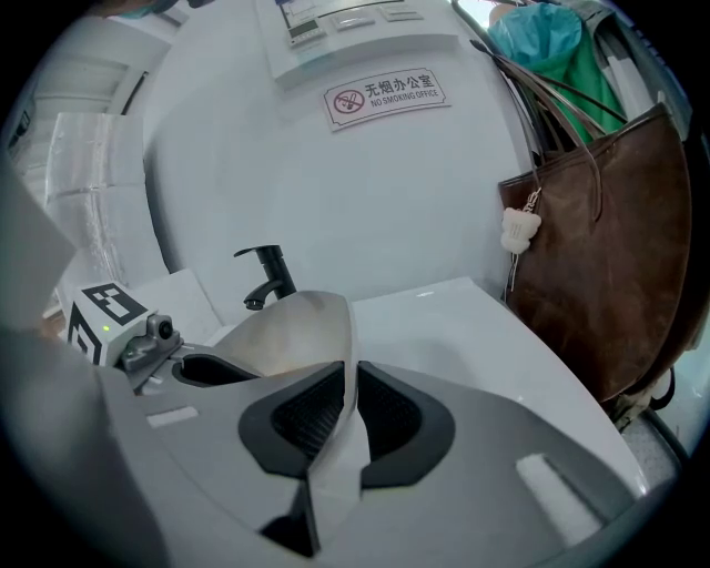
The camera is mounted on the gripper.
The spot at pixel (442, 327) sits 23 cm from the camera.
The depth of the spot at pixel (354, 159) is 29 cm.
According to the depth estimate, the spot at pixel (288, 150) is 30 cm from the camera.
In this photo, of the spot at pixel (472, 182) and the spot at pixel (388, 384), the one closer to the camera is the spot at pixel (388, 384).
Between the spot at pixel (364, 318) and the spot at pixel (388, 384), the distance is 23 cm.
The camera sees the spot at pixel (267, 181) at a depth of 33 cm.
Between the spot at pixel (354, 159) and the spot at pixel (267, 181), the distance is 20 cm.
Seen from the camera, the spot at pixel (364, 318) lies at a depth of 31 cm.
